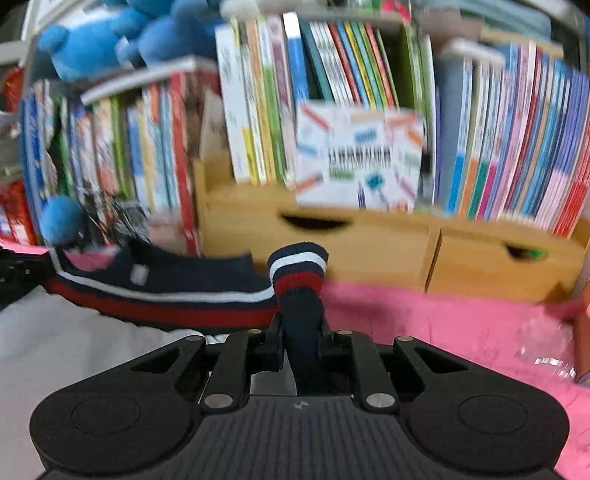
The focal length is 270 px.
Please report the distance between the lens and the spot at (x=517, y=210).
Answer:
about 24.3 cm
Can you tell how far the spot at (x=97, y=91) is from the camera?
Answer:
about 24.1 cm
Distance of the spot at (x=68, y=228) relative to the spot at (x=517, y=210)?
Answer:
about 58.9 cm
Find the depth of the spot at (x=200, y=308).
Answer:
about 19.6 cm
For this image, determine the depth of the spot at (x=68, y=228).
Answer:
about 29.6 cm
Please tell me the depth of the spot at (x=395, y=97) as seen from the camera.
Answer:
about 24.9 cm
